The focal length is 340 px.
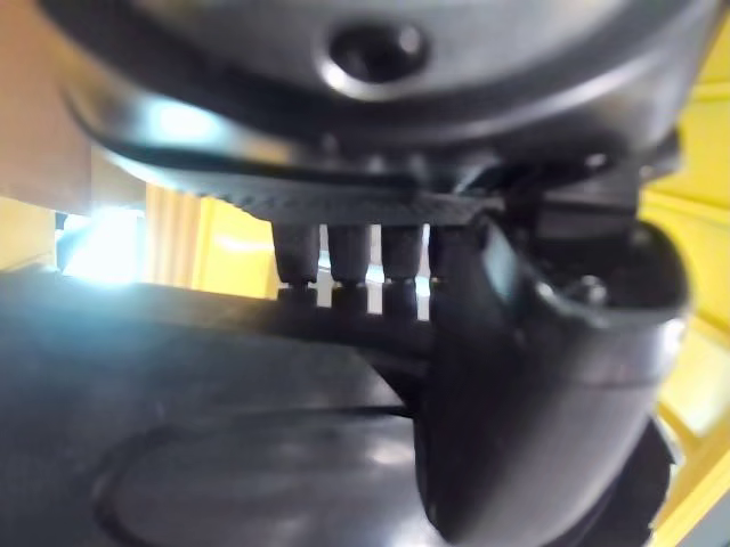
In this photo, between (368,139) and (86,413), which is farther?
(86,413)

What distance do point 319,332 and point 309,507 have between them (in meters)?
0.039

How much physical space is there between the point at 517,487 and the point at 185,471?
67mm

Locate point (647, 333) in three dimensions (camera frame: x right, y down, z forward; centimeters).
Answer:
(3.3, 0.5, 4.2)

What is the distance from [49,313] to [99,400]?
0.023 m

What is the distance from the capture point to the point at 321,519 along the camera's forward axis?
77 mm

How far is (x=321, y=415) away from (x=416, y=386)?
0.023 metres

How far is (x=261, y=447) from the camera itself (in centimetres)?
7.6

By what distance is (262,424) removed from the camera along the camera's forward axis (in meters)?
0.076

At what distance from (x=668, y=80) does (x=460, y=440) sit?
0.061 metres

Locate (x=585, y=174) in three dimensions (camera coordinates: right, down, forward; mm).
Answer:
(29, -16, 48)

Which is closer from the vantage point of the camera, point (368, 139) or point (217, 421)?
point (368, 139)

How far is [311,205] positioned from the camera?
0.066m

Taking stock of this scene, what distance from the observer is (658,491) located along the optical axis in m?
0.064

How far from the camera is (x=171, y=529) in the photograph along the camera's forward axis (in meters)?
0.073

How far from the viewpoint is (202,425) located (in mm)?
75

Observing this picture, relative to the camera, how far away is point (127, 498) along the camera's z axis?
0.072 meters

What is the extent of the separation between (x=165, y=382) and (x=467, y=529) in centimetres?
6.9

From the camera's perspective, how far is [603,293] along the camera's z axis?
0.146ft

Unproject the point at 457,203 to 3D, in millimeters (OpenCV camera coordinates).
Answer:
(14, -16, 62)
